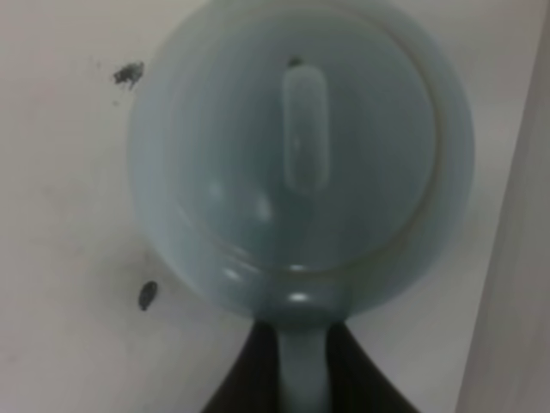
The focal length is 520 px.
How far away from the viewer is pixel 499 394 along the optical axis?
34.6 centimetres

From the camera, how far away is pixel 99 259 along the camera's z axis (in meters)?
0.195

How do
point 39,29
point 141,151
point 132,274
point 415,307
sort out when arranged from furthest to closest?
point 415,307, point 132,274, point 141,151, point 39,29

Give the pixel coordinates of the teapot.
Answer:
[296, 155]

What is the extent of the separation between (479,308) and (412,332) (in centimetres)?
5.1

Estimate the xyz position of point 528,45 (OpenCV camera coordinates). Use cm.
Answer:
(12.0, -7.7, 25.2)

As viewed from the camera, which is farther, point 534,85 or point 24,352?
point 534,85

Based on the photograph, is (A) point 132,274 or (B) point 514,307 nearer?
(A) point 132,274

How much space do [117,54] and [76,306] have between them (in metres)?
0.094

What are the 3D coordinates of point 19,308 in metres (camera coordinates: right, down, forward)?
(-0.092, 0.036, 0.188)

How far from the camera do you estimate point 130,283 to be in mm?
205

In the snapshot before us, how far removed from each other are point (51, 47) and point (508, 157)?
0.733 ft

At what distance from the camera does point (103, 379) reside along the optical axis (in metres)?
0.216

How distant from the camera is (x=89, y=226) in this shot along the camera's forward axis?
18.8 centimetres

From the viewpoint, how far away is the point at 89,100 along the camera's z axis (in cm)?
17.2

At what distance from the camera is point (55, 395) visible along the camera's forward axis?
0.685 ft

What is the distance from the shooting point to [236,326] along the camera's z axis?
23.8 cm

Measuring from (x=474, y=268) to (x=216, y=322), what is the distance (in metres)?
0.158
